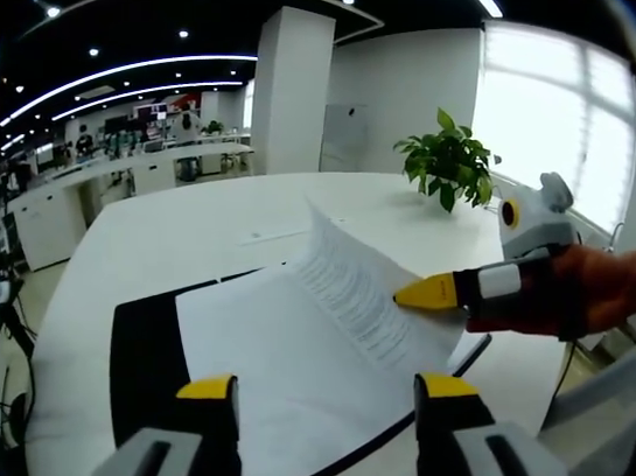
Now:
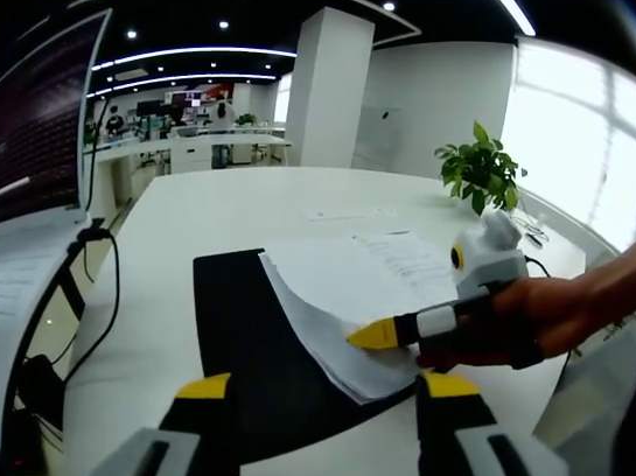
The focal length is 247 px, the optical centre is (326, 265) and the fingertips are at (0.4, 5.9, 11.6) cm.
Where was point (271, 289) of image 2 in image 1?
[179, 341]
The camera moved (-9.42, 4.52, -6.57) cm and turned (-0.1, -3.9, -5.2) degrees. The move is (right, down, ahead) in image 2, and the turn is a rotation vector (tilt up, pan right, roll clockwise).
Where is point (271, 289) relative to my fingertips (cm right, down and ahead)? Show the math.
Same point in image 1: (179, 341)
Lens distortion: too large to triangulate
Estimated depth ≈ 33.2 cm
Right of the camera ≈ -7.6 cm
Down from the camera ≈ 3.4 cm
From the fingertips = (right, down, depth) − fingertips = (-7.6, 3.4, 33.2) − (0.4, 5.9, 11.6) = (-8.0, -2.5, 21.6) cm
If I closed now, would that point be between the fingertips? no
